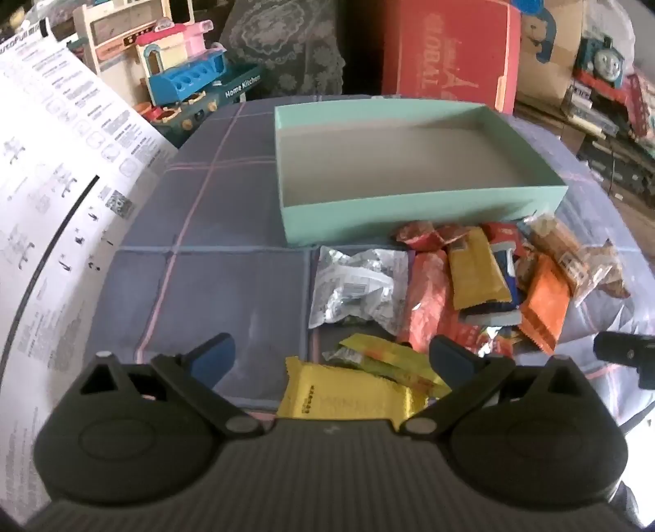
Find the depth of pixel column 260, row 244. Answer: 325 mm
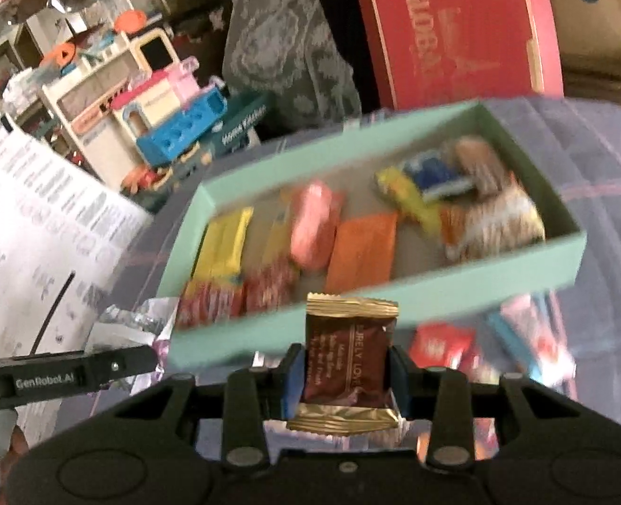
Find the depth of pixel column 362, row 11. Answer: 542 mm
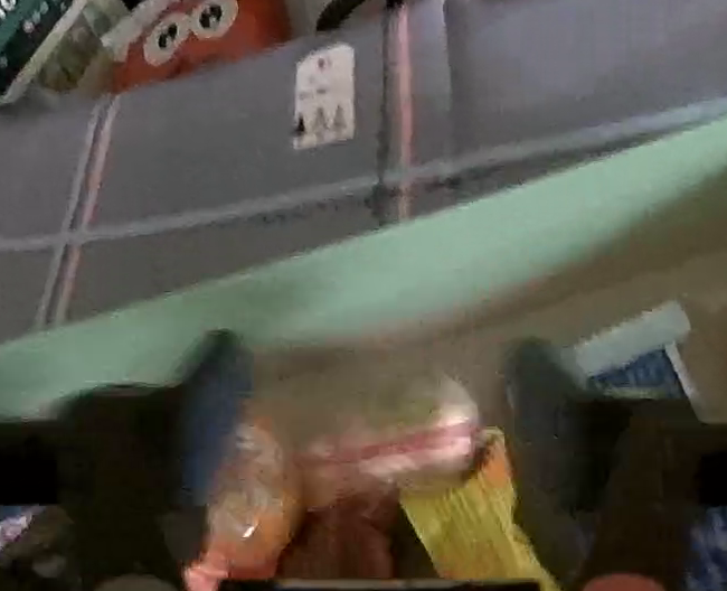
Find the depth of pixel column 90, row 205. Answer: 361 mm
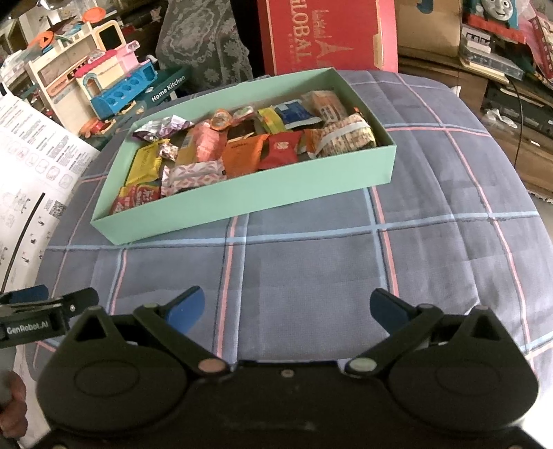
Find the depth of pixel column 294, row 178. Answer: 264 mm
